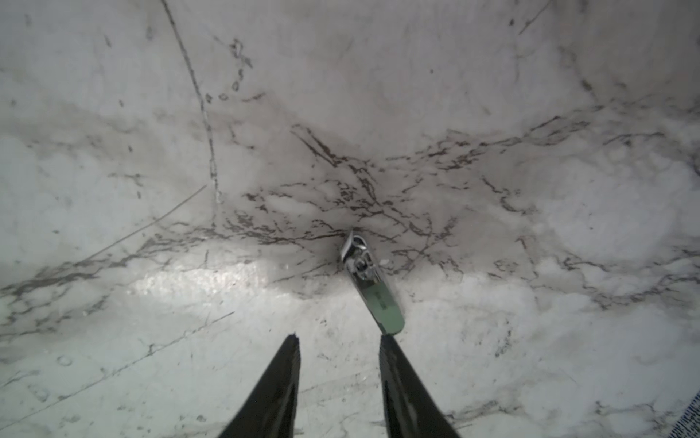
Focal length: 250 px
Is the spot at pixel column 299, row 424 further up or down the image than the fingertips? down
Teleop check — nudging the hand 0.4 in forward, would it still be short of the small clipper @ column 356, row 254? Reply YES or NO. YES
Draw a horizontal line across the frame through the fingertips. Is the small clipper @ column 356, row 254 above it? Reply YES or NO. YES
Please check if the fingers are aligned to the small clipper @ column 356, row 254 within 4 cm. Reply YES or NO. YES
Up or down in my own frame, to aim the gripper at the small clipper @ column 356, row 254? up
